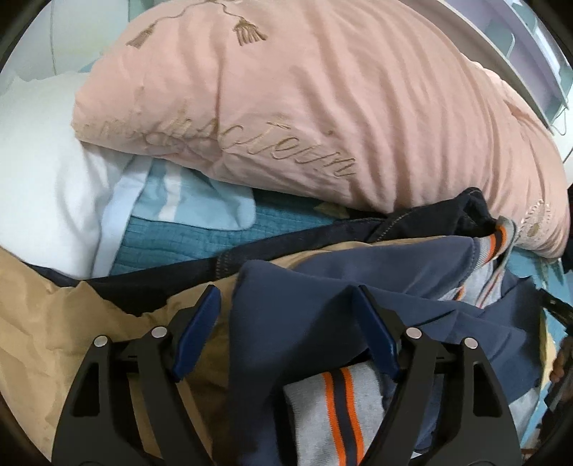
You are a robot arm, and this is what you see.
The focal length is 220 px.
Query: Please estimate how far the spot at pixel (147, 97) lies from the spot at pixel (272, 124). (Unit: mm) Return JSON.
Result: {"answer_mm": 85}
Query: How far is the spot at pixel (295, 325) from where the picture was taken, in mm? Return JSON.
Result: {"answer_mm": 99}
Query: I need to know which is nearer the camera, the spot at pixel (339, 269) or the spot at pixel (426, 203). Return JSON.
Result: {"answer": "spot at pixel (339, 269)"}
Query: How far off is the spot at pixel (177, 64) from whoever took this picture, in mm? Return JSON.
Result: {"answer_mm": 91}
Query: Range to the spot at pixel (272, 124), in mm? Return JSON.
Result: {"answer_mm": 120}
Query: Estimate the camera's range to the spot at pixel (147, 97). (Unit: mm) Return JSON.
Result: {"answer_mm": 99}
